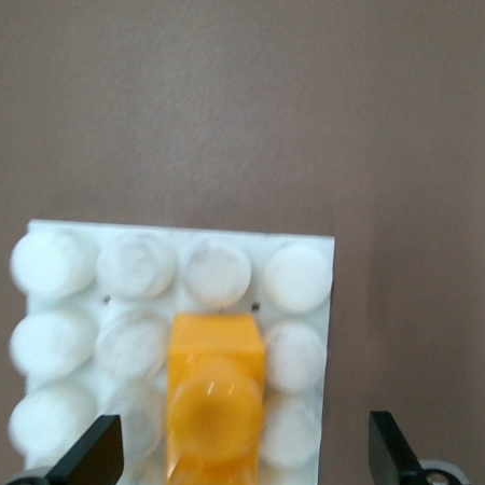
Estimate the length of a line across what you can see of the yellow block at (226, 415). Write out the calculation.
Actual size: about 2.8 cm
Endpoints: (167, 414), (264, 416)
Apparent size = sqrt((264 - 167)^2 + (416 - 414)^2) = 97 px
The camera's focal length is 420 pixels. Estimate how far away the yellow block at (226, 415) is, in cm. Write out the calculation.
Distance = focal length * actual size / apparent size = 420 * 2.8 / 97 = 12.1 cm
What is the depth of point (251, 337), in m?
0.138
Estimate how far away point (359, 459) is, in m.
0.190
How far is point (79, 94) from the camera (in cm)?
17.2
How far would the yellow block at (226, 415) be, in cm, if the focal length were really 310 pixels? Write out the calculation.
Distance = focal length * actual size / apparent size = 310 * 2.8 / 97 = 8.9 cm
